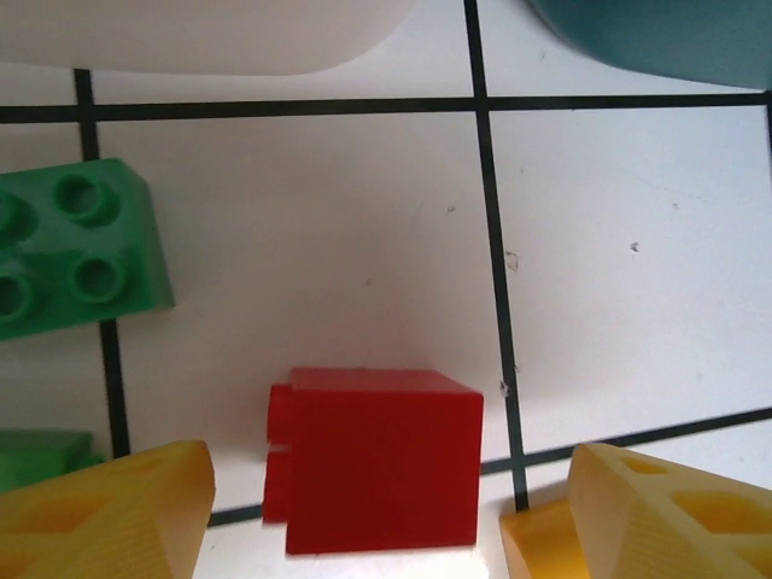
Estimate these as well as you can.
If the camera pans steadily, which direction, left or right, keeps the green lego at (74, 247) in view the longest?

left

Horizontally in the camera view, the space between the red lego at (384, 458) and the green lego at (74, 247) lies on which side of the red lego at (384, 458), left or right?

left

